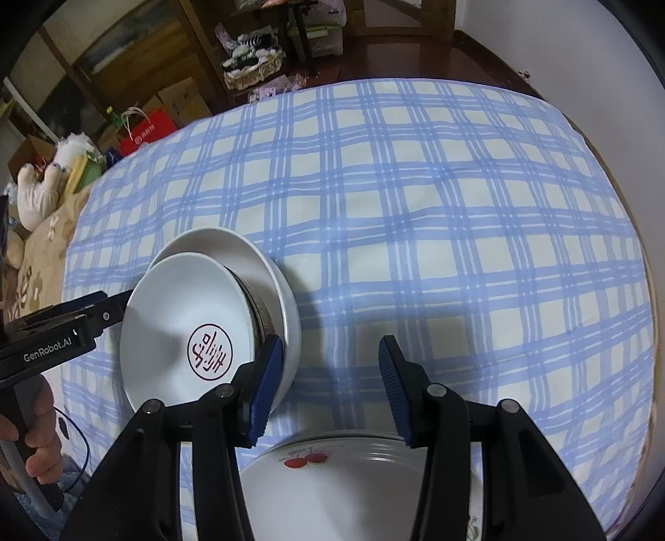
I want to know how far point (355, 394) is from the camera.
15.7 centimeters
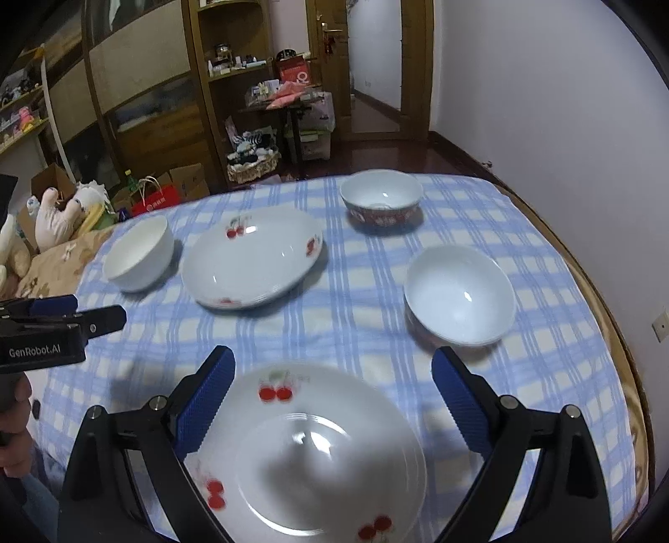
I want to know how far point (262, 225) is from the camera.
36.7 centimeters
